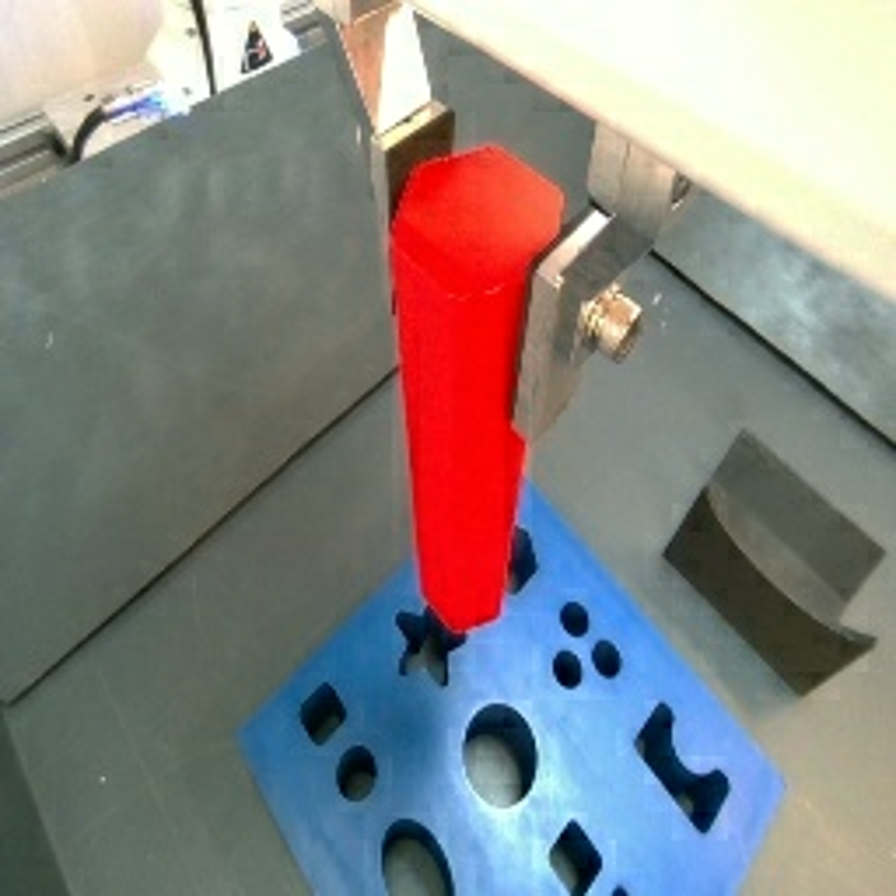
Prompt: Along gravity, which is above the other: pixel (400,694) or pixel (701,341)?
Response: pixel (400,694)

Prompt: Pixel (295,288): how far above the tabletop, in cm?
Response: 8.0

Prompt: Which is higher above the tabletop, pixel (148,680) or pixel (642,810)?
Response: pixel (642,810)

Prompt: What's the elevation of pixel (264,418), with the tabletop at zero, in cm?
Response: 3.4

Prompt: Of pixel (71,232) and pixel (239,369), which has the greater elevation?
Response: pixel (71,232)

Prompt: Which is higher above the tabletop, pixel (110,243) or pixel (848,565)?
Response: pixel (110,243)

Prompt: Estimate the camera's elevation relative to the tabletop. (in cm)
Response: 38.0

